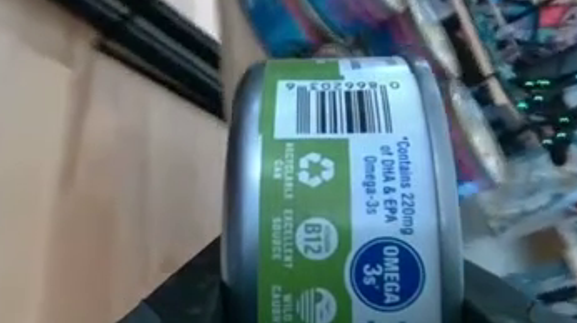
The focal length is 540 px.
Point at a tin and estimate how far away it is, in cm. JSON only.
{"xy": [342, 233], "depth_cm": 8.0}
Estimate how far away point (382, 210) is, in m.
0.08
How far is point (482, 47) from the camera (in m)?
3.20
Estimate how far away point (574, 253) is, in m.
2.63
